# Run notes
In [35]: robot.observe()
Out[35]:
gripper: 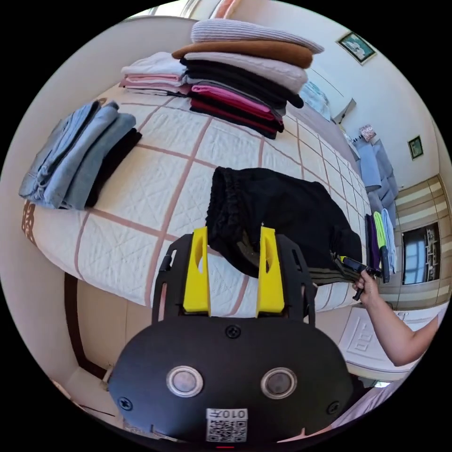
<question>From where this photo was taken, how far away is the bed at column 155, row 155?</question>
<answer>0.259 metres</answer>
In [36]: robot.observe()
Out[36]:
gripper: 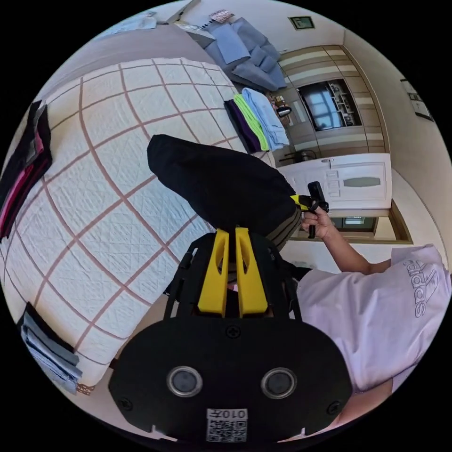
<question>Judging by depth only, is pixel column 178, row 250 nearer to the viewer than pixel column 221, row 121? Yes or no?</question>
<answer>yes</answer>
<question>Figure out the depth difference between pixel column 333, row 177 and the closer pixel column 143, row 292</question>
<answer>1.284 metres</answer>
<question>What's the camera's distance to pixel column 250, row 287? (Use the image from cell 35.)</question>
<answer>0.266 metres</answer>
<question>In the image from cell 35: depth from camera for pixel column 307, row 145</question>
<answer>0.486 metres</answer>
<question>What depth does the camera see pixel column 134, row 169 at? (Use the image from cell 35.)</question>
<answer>0.236 metres</answer>
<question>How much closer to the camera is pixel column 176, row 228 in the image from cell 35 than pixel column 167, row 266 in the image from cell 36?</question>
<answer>0.155 metres</answer>
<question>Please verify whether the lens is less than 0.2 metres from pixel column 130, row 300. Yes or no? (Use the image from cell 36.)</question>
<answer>no</answer>
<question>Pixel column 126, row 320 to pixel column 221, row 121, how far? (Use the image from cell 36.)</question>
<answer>0.924 metres</answer>
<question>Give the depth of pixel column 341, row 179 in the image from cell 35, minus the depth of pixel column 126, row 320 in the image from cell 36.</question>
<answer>0.267 metres</answer>
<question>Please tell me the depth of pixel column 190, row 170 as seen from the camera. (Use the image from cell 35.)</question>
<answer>0.278 metres</answer>
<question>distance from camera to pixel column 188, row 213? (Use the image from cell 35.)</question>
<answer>0.256 metres</answer>
